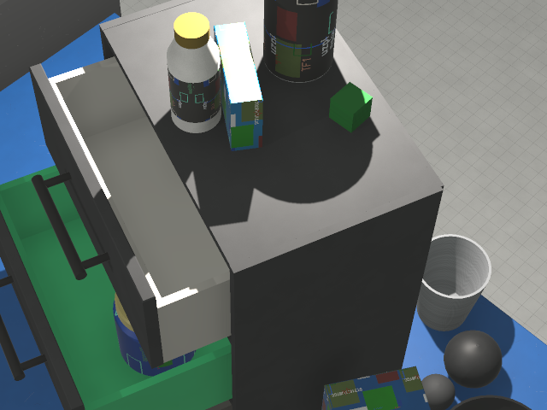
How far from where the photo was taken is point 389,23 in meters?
2.931

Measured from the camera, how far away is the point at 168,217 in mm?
1197

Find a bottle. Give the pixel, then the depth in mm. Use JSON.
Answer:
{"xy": [194, 75], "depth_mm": 1027}

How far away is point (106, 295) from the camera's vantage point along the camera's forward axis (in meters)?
1.299

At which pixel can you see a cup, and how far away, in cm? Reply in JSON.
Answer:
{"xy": [453, 277], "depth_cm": 145.8}

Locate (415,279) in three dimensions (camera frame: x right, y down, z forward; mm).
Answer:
(139, 73, 1178)

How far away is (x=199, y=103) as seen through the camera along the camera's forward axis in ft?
3.472

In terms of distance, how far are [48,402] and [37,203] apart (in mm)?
244

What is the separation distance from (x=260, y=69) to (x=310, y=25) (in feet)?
0.307

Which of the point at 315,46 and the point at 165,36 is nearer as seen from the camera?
the point at 315,46

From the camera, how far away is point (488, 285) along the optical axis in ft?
8.241

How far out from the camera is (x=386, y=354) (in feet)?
4.233

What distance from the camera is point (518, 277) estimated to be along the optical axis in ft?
8.285

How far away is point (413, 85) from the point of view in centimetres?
281.9

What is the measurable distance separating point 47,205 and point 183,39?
228 millimetres

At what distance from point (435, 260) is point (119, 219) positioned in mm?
490

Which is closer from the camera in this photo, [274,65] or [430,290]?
[274,65]

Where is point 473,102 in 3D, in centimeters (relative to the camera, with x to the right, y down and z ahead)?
(46.2, -23.7, 279.3)

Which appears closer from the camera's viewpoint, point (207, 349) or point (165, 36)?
point (165, 36)
